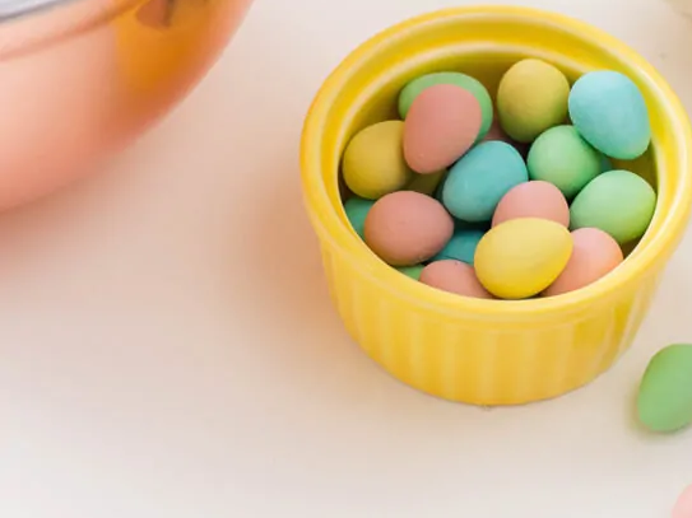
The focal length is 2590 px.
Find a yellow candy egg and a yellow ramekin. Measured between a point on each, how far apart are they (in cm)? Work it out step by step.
Yellow candy egg: pixel (521, 257), depth ≈ 56.4 cm
Yellow ramekin: pixel (484, 326), depth ≈ 56.1 cm
Difference in the image plane ≈ 1.7 cm
Depth difference = 56.4 − 56.1 = 0.3 cm
Distance = √(difference in the image plane² + depth difference²) = √(1.7² + 0.3²) = 1.7 cm
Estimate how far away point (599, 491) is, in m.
0.580
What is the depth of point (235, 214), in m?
0.625
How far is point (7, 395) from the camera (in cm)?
58.8
